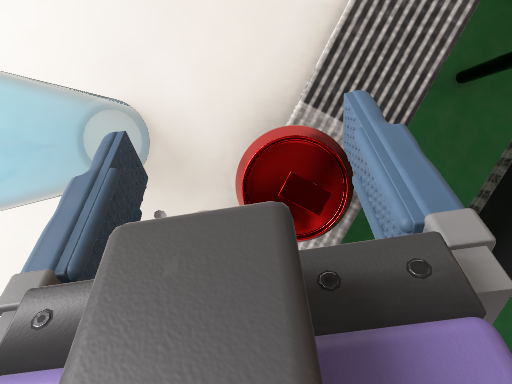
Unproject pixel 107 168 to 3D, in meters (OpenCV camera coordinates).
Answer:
(-0.056, -0.009, 0.130)

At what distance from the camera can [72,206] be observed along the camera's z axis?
4.52 inches

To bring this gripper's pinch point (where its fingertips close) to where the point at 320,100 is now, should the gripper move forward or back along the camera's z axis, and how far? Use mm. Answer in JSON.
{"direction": "forward", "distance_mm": 108}

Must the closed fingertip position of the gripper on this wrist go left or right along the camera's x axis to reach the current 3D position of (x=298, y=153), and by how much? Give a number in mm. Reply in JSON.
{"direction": "right", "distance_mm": 30}

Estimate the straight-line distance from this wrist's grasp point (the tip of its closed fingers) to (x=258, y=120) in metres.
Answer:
0.137

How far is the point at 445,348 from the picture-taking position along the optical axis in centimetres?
5.5

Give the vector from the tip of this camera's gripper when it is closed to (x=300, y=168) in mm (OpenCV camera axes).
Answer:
(31, 13, 19)

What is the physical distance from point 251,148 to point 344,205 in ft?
0.188

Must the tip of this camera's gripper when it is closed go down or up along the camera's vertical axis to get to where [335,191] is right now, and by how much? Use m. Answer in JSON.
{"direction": "down", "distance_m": 0.024}

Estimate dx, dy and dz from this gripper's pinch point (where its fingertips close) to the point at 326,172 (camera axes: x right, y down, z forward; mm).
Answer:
(44, 15, 18)

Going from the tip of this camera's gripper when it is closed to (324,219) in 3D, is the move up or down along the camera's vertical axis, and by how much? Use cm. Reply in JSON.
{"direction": "down", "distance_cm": 3.9}

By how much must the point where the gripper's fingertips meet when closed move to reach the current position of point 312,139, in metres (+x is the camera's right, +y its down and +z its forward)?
(0.036, -0.001, 0.013)

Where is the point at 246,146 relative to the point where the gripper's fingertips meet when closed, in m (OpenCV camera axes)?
(0.000, -0.014, 0.136)

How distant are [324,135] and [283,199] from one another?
0.040 metres

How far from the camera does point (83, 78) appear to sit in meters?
0.295

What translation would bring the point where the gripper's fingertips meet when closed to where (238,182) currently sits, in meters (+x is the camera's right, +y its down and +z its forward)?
(-0.002, 0.019, 0.030)

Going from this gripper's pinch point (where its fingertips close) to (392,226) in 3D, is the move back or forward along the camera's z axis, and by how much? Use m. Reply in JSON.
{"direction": "back", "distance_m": 0.052}

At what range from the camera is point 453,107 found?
3.200ft

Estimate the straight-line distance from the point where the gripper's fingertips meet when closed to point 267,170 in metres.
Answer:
0.028

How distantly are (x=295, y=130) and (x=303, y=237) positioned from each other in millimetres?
56
